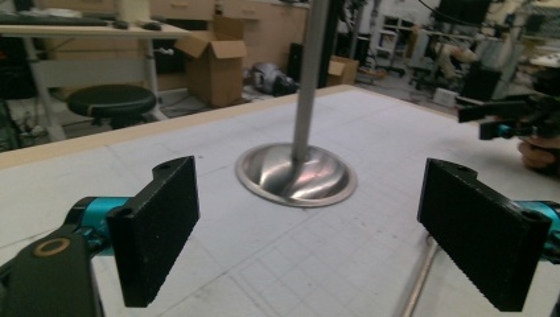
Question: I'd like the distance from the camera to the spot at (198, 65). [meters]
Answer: approx. 2.327 m

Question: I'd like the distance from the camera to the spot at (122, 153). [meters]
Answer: approx. 0.353 m

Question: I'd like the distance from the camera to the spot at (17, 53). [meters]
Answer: approx. 2.060 m

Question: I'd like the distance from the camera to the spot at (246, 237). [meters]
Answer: approx. 0.253 m

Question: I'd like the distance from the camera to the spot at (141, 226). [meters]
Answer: approx. 0.067 m

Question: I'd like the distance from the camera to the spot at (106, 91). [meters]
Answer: approx. 1.151 m

